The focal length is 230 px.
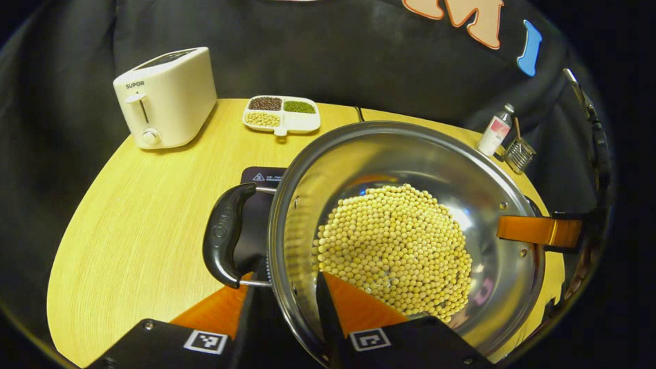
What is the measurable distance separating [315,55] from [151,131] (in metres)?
0.35

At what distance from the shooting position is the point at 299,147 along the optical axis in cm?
34.5

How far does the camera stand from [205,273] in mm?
177

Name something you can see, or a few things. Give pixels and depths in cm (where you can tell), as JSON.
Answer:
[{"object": "yellow table", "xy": [139, 241], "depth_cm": 17.2}, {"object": "induction cooktop", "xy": [259, 178]}, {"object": "black handle", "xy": [225, 234], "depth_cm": 11.9}, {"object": "white toaster", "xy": [167, 99], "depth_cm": 20.9}, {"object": "steel pot", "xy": [394, 241], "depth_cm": 19.9}, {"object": "divided dish", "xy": [281, 113], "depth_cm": 37.6}]

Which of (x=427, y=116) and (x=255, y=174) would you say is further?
(x=427, y=116)

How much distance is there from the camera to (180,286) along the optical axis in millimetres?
159

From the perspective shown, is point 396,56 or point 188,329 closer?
point 188,329

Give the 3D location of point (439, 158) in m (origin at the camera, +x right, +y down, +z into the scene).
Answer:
(0.118, -0.029, 0.209)

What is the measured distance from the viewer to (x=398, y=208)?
222 mm

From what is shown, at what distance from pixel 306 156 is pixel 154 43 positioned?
1.555ft

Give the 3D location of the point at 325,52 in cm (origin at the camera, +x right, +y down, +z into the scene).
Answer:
(1.0, -30.5, 38.0)

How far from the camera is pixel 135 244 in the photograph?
0.552 feet

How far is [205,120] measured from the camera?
1.138 feet

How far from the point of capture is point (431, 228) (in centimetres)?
21.6

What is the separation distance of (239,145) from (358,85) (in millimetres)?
312

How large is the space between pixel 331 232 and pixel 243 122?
0.29 metres

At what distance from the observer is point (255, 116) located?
35.6 cm

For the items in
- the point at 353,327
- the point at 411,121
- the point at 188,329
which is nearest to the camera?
the point at 188,329
